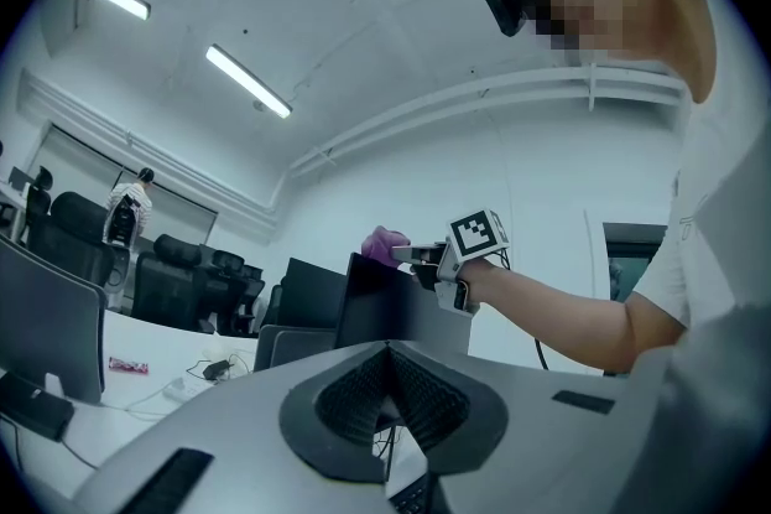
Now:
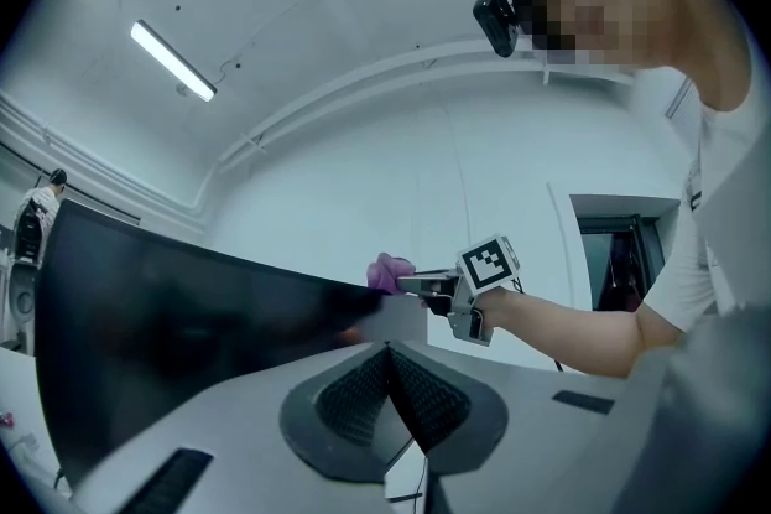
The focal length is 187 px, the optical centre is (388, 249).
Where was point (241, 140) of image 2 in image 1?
[313, 152]
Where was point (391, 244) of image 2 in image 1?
hidden
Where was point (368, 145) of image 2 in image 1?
[428, 164]
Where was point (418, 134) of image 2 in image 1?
[473, 157]
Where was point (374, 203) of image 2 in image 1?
[433, 218]
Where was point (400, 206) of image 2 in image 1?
hidden
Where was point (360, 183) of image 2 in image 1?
[421, 200]
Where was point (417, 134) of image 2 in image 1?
[472, 157]
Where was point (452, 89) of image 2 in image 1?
[504, 112]
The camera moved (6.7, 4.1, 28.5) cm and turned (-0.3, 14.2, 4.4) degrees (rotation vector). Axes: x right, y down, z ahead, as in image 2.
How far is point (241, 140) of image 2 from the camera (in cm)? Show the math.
In image 1: (313, 152)
Lens distortion: too large to triangulate
Depth by eye: about 172.6 cm
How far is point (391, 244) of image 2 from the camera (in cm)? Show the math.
In image 1: hidden, so can't triangulate
Depth by eye: about 115.7 cm
